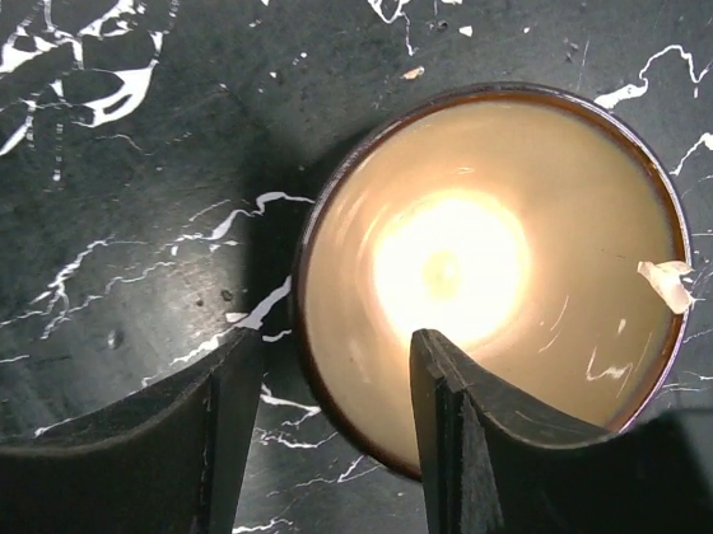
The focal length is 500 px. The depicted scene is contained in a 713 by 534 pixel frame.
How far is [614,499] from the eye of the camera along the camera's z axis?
41 millimetres

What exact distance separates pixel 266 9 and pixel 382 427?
0.464ft

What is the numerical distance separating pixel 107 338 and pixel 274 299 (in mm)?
62

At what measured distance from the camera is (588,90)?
0.614 ft

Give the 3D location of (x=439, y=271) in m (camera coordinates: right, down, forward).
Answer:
(0.030, 0.002, 0.177)

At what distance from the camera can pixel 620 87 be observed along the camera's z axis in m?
0.188

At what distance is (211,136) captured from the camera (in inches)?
6.89

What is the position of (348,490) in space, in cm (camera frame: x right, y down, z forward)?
(-0.3, 9.1, 20.1)

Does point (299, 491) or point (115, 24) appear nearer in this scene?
point (115, 24)

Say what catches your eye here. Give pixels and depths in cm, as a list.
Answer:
- dark-rimmed bowl (490, 263): 17.4 cm
- table (83, 162): 17.2 cm

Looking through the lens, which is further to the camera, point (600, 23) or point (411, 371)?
point (600, 23)

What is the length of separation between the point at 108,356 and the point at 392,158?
0.127m

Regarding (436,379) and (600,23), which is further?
(600,23)

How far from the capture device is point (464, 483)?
7.9 centimetres

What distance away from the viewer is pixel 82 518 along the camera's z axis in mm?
54

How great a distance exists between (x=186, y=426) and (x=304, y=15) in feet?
0.478

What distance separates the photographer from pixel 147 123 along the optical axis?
0.565 feet

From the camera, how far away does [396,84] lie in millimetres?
179
